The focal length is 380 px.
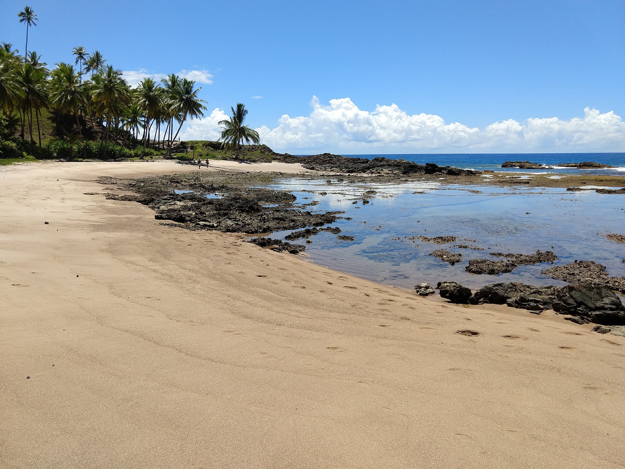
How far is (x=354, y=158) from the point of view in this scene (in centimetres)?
7594

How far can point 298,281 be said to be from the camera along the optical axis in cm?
776

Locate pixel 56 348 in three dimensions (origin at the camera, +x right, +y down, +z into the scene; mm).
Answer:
(-2571, 1149, 3861)

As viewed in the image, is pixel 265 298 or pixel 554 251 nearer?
pixel 265 298

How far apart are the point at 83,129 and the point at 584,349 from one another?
67.3 metres

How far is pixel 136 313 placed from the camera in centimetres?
503

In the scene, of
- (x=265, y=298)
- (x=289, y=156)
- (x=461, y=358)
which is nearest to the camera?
(x=461, y=358)

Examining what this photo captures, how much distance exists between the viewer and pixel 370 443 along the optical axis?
9.28 feet

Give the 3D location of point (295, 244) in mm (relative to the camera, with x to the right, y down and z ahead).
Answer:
(-574, 316, 12672)

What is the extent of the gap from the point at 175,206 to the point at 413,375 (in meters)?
14.5

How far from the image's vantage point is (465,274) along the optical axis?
9898 mm

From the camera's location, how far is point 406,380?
3.84 metres

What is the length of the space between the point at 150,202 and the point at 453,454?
690 inches

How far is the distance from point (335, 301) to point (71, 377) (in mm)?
4109

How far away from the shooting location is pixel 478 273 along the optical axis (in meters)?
9.94

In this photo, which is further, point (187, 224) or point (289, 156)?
point (289, 156)

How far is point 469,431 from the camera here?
3.04 m

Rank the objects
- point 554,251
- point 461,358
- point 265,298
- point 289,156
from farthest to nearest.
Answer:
point 289,156 > point 554,251 > point 265,298 > point 461,358

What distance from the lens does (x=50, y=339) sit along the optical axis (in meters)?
4.04

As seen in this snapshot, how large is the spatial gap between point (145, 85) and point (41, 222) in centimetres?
4899

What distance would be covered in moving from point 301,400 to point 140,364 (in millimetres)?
1628

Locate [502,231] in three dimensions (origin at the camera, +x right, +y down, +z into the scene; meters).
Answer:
(7.77, -0.14, 15.67)

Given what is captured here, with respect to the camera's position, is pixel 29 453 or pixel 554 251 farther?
pixel 554 251
